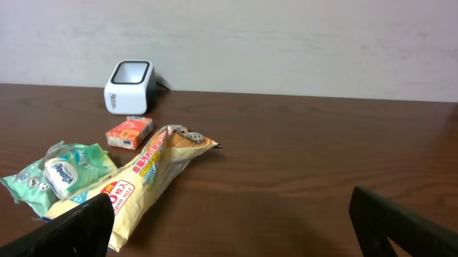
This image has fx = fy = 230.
(1) Measuring sideways from the yellow snack bag near [134, 186], which edge of the frame, right or left, could a ruler reach only in the longest distance?
Solution: Right
(2) Which of right or left would make the claim 'the teal packet near [75, 168] isn't on the gripper's ___' the truth, judging by the camera view?
Solution: Right
(3) For a person standing where the camera is and facing the same way, which hand, right or left, is nearer to the teal packet near [75, 168]?
Solution: Left
